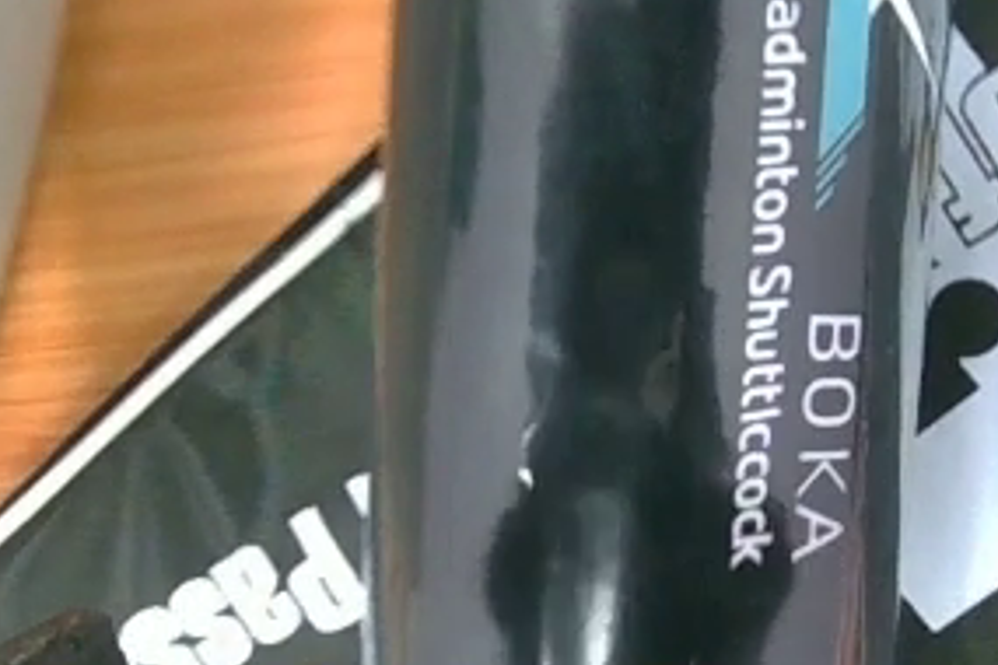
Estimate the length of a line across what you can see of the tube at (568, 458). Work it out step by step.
Physical size ≈ 6.1 cm
Edge pixels: (380, 448), (894, 478)
Size in the image = √((894 - 380)² + (478 - 448)²) = 515 px
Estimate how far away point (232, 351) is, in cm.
23.1
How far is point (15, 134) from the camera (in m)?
0.216
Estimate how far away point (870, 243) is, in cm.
16.5
